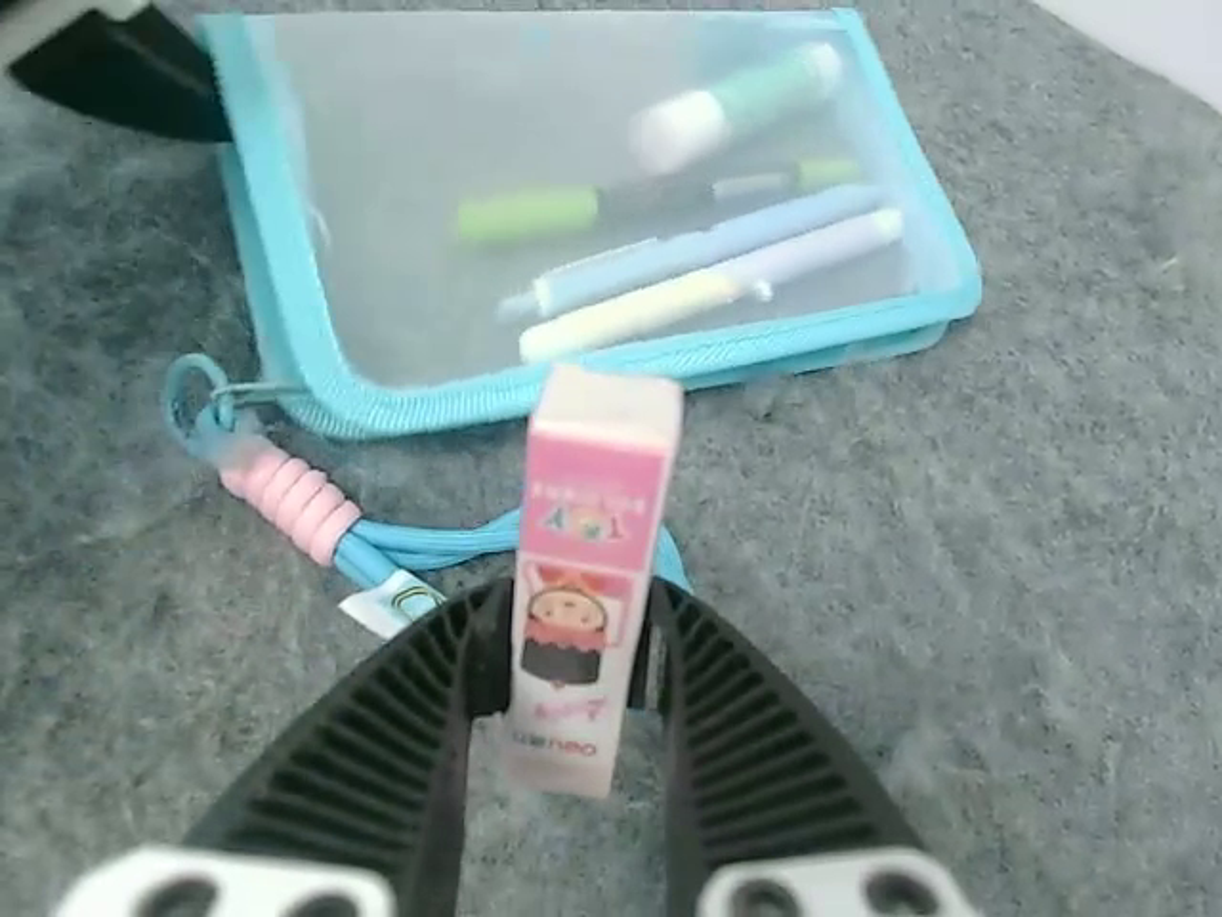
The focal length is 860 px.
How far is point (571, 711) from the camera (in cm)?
12.5
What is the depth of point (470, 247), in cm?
24.2
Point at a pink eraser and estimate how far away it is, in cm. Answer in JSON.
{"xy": [596, 480], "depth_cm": 10.4}
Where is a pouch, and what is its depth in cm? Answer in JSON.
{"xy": [575, 115], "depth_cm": 27.6}
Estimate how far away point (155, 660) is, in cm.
17.8
